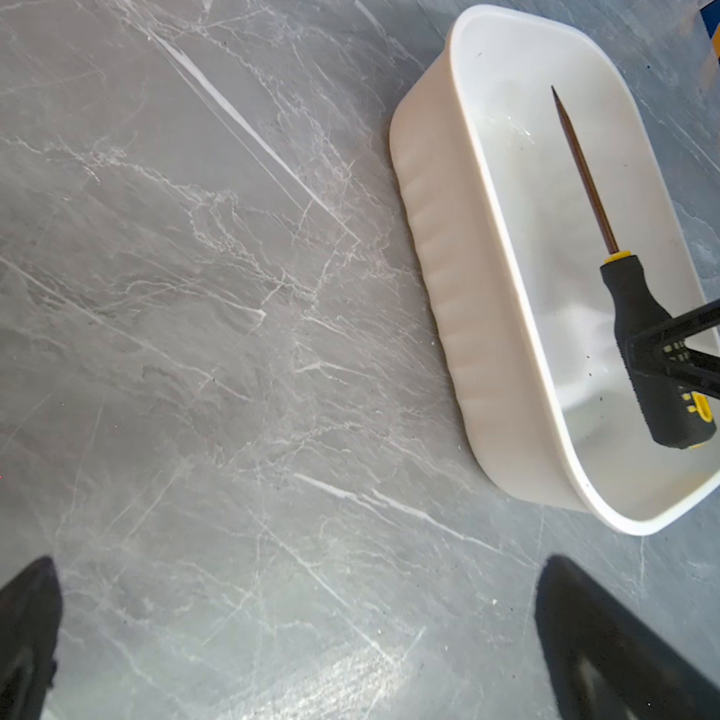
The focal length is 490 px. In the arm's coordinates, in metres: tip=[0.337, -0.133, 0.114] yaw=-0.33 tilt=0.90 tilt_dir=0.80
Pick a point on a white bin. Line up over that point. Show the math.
White bin: at (507, 242)
Spot straight below the gripper: (171, 541)
Gap right in the picture ≈ 0.117 m
Gap up in the picture ≈ 0.109 m
Picture right, in the arm's axes = (cos(yaw), sin(yaw)) = (cos(-0.33), sin(-0.33)) = (0.946, -0.324)
Picture up, in the arm's axes = (-sin(yaw), cos(yaw)) = (0.324, 0.946)
Move = gap right * picture right + gap up * picture up = 0.117 * (0.946, -0.324) + 0.109 * (0.324, 0.946) = (0.146, 0.065) m
Goal = tip + move = (0.337, -0.133) + (0.146, 0.065) = (0.483, -0.068) m
Distance to move = sqrt(0.146^2 + 0.065^2) = 0.160 m
Already lined up (within 0.02 m)? 0.160 >= 0.02, so no
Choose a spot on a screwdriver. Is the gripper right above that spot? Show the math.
Screwdriver: at (679, 418)
Spot straight below the gripper: (171, 541)
Gap right in the picture ≈ 0.231 m
Gap up in the picture ≈ 0.045 m
Picture right, in the arm's axes = (cos(yaw), sin(yaw)) = (cos(-0.33), sin(-0.33)) = (0.946, -0.324)
Picture up, in the arm's axes = (-sin(yaw), cos(yaw)) = (0.324, 0.946)
Move = gap right * picture right + gap up * picture up = 0.231 * (0.946, -0.324) + 0.045 * (0.324, 0.946) = (0.233, -0.032) m
Goal = tip + move = (0.337, -0.133) + (0.233, -0.032) = (0.570, -0.165) m
Distance to move = sqrt(0.233^2 + (-0.032)^2) = 0.235 m
Lined up (within 0.02 m)? 0.235 >= 0.02, so no
